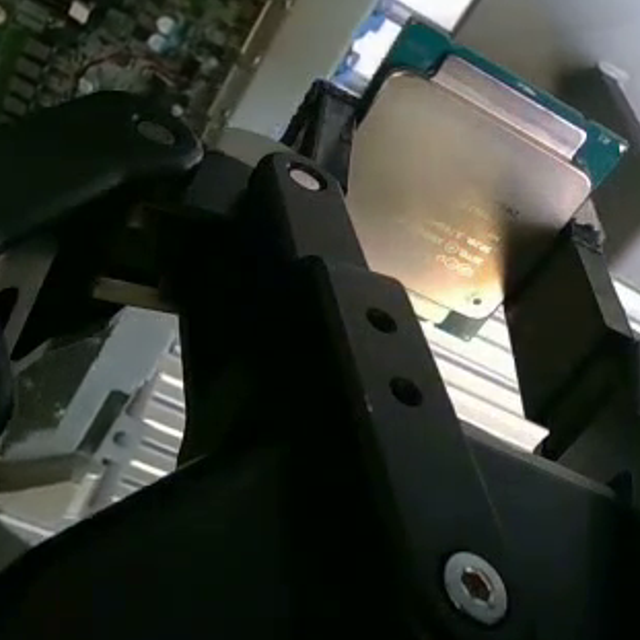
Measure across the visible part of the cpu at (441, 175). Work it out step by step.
Actual span ≈ 4.2 cm
Opposite edges: (351, 121), (552, 242)
Apparent span = √((552 − 351)² + (242 − 121)²) = 235 px
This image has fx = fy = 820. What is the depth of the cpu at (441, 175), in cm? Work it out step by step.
Depth = focal length × actual span ÷ apparent span = 820 × 4.2 ÷ 235 = 14.7 cm
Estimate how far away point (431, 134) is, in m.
0.136
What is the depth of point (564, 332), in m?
0.135
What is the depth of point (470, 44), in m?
0.372
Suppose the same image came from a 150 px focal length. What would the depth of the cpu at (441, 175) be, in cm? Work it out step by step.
Depth = focal length × actual span ÷ apparent span = 150 × 4.2 ÷ 235 = 2.7 cm
